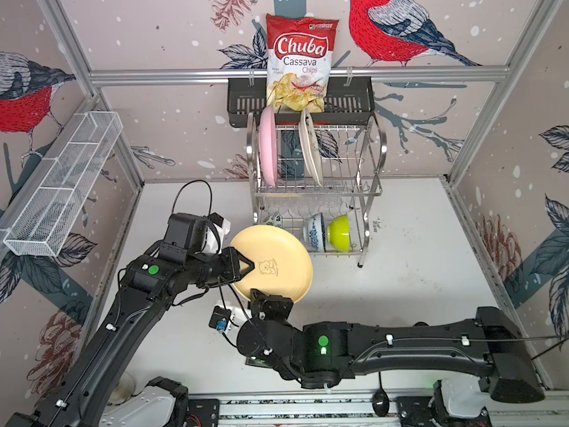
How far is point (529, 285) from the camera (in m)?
0.91
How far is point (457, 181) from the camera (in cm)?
125.3
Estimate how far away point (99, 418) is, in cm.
41.5
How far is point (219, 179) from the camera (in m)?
1.27
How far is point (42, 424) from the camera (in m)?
0.38
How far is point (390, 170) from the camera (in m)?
1.26
